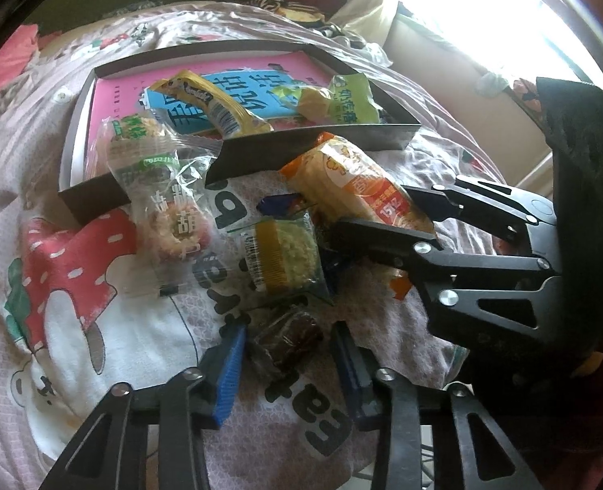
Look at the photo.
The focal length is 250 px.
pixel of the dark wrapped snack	(287, 345)
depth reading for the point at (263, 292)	112 mm
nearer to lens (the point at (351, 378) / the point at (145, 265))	The point at (351, 378)
